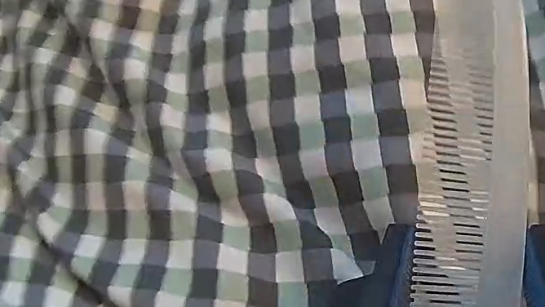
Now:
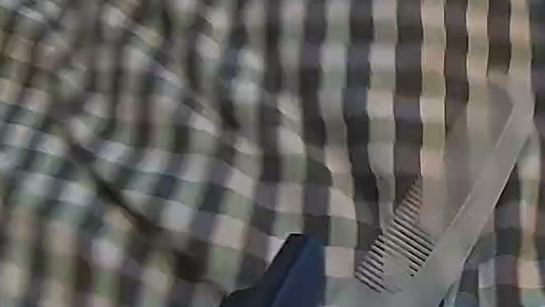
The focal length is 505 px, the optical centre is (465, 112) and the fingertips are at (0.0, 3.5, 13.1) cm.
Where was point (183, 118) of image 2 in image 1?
[157, 199]
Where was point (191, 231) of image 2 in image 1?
out of view
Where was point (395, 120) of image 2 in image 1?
[385, 167]
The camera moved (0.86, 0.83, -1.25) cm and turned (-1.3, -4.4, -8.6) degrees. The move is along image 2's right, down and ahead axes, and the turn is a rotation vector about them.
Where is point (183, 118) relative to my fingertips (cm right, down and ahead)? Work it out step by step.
Match in image 1: (157, 199)
Lens distortion: too large to triangulate
Depth by eye: about 16.7 cm
Right of the camera: about -10.5 cm
Down from the camera: about 0.2 cm
Offset = (right, down, depth) - fingertips = (-10.5, 0.2, 16.7) - (0.0, 3.5, 13.1) = (-10.5, -3.3, 3.6) cm
If I closed now, would that point be between the fingertips? no
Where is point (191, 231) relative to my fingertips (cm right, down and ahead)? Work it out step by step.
Match in image 1: out of view, so can't triangulate
Depth by eye: about 14.5 cm
Right of the camera: about -9.0 cm
Down from the camera: about 3.9 cm
Offset = (right, down, depth) - fingertips = (-9.0, 3.9, 14.5) - (0.0, 3.5, 13.1) = (-9.0, 0.4, 1.4) cm
If I closed now, would that point be between the fingertips? no
